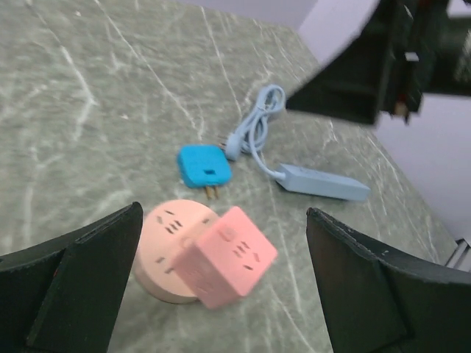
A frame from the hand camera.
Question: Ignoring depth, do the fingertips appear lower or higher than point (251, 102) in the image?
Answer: Lower.

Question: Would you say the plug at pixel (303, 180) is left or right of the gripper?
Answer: Right.

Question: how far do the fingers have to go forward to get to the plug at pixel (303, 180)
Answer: Approximately 18.1 cm.

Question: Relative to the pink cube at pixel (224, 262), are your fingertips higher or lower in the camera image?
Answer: Higher.

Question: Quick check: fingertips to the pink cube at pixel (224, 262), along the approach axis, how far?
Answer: Approximately 1.2 cm.

